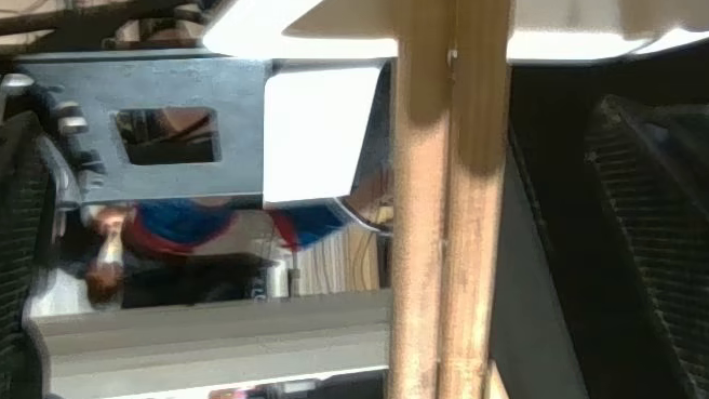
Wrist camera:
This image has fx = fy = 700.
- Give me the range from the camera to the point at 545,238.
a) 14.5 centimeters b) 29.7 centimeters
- b
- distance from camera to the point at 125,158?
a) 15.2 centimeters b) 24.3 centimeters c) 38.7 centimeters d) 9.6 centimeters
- c
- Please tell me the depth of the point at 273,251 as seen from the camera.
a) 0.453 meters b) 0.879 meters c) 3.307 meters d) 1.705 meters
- d
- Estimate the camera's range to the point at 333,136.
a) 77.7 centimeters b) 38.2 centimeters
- b
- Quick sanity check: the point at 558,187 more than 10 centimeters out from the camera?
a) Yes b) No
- a
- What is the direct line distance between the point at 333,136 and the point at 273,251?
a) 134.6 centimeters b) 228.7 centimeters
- a
